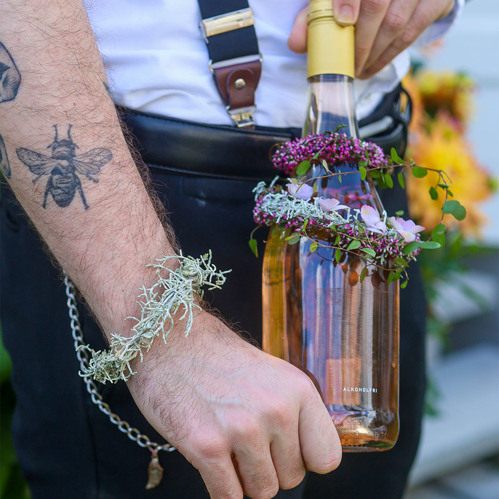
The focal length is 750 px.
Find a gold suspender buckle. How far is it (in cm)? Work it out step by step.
Pixel: (227, 22)
Edges: (201, 29), (253, 15)
Span in the image = sqrt((253 - 201)^2 + (29 - 15)^2) = 54 px
Real span: about 3.7 cm
Depth = focal length * real span / span in the image = 750 * 3.7 / 54 = 51.4 cm
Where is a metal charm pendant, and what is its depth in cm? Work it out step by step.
Pixel: (154, 471)
Edges: (153, 488), (156, 449)
Span in the image = sqrt((156 - 153)^2 + (488 - 449)^2) = 39 px
Real span: about 2.7 cm
Depth = focal length * real span / span in the image = 750 * 2.7 / 39 = 51.9 cm
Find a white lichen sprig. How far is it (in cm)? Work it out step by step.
Pixel: (156, 315)
Edges: (94, 379), (210, 250)
Span in the image = sqrt((210 - 94)^2 + (379 - 250)^2) = 173 px
Real span: about 10.1 cm
Depth = focal length * real span / span in the image = 750 * 10.1 / 173 = 43.8 cm
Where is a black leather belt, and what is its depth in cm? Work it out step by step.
Pixel: (239, 142)
Edges: (137, 148), (405, 130)
Span in the image = sqrt((405 - 137)^2 + (148 - 130)^2) = 269 px
Real span: about 18.4 cm
Depth = focal length * real span / span in the image = 750 * 18.4 / 269 = 51.3 cm
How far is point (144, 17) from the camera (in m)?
0.51
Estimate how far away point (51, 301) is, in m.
0.54
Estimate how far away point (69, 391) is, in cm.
53.3
